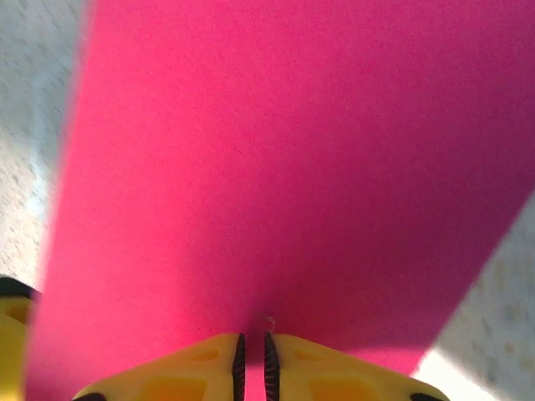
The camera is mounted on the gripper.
is the creased magenta-pink paper sheet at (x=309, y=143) left of the jaws
Answer yes or no.

No.

Work out how far the creased magenta-pink paper sheet is from the camera's viewpoint.

Roughly 8.7 cm.

